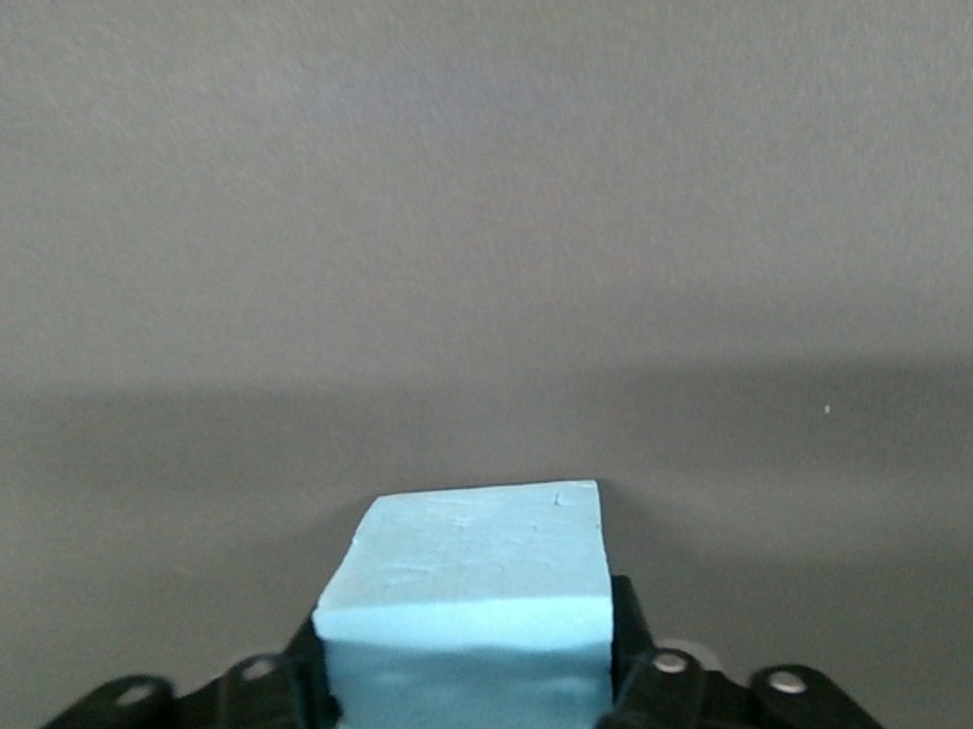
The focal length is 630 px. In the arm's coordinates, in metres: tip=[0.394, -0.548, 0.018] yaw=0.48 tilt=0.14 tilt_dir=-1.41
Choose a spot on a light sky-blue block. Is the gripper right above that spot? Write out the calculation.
Light sky-blue block: at (462, 616)
Going straight down, the gripper lands at: (483, 633)
Error right in the picture ≈ 0.000 m
Error up in the picture ≈ 0.027 m
Picture right, in the arm's axes = (cos(yaw), sin(yaw)) = (cos(0.48), sin(0.48)) = (0.887, 0.462)
Picture up, in the arm's axes = (-sin(yaw), cos(yaw)) = (-0.462, 0.887)
Move = error right × picture right + error up × picture up = 0.000 × (0.887, 0.462) + 0.027 × (-0.462, 0.887) = (-0.012, 0.024) m
Goal = tip + move = (0.394, -0.548) + (-0.012, 0.024) = (0.382, -0.524) m
Length of the move = √((-0.012)² + 0.024²) = 0.027 m
Lined up (within 0.02 m)? 0.027 ≥ 0.02, so no
